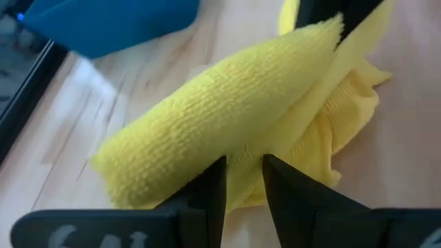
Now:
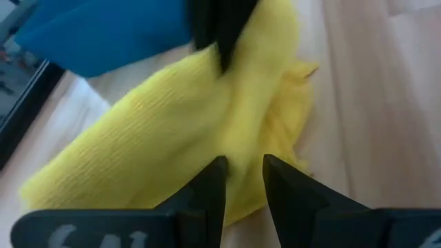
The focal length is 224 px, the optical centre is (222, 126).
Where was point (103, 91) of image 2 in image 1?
[105, 72]
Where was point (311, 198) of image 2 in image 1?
on the gripper
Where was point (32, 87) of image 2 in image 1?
[38, 65]
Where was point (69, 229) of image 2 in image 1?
on the gripper
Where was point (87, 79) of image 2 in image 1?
[90, 60]
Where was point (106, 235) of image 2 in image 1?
on the gripper
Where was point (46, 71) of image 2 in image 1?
[51, 51]
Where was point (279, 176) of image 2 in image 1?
on the gripper
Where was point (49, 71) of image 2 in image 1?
[53, 52]
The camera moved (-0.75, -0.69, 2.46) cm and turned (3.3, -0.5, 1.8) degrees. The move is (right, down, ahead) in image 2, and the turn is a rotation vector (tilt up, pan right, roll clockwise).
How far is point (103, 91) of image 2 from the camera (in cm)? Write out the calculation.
In image 1: (105, 72)
Lens distortion: small
With the camera's turn undone = (105, 72) rotated by (-3.3, 0.5, -1.8) degrees = (107, 89)
Disparity in x = 107 − 103 = 4 px, too small to triangulate
Depth ≈ 23.2 cm
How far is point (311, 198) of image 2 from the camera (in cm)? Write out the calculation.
In image 1: it moves with the camera, so can't triangulate
Depth ≈ 6.3 cm
